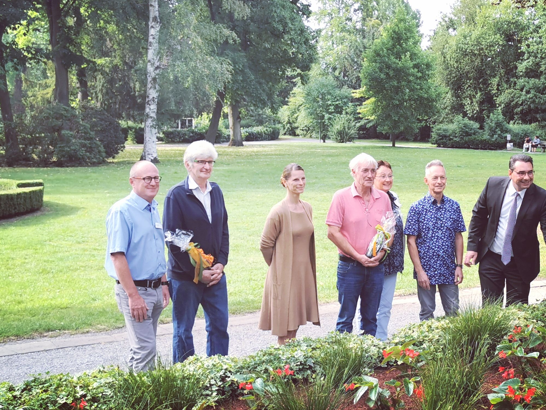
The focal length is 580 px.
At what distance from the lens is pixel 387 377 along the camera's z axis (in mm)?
3861

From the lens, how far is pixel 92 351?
19.3 feet

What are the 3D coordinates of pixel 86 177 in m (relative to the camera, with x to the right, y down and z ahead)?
(-7.48, -1.10, 22.80)

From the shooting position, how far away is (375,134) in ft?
203

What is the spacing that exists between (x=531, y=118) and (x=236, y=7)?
33.3 meters

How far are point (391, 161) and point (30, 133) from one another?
61.9ft

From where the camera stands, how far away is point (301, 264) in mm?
5103

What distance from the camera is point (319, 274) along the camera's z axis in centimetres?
944

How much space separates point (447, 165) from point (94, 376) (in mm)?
27719

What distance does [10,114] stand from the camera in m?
28.6

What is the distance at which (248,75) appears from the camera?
121 feet

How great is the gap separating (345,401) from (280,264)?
1790 millimetres

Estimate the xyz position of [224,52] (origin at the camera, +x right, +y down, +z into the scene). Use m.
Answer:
(-2.99, -9.43, 35.82)

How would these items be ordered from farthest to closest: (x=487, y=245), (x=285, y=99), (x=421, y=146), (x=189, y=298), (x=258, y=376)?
(x=285, y=99) > (x=421, y=146) > (x=487, y=245) > (x=189, y=298) > (x=258, y=376)

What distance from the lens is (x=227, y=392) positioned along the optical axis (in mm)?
3542

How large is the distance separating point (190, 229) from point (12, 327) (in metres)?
3.16

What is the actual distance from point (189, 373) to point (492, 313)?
2284 mm

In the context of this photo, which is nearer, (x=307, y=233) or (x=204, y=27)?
(x=307, y=233)

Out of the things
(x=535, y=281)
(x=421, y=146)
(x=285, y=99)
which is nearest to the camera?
(x=535, y=281)

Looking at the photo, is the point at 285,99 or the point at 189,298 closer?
the point at 189,298

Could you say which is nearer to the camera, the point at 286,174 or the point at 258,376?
the point at 258,376

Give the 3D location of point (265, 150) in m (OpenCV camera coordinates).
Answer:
(-0.57, -3.93, 42.02)

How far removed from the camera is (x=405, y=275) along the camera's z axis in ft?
31.1
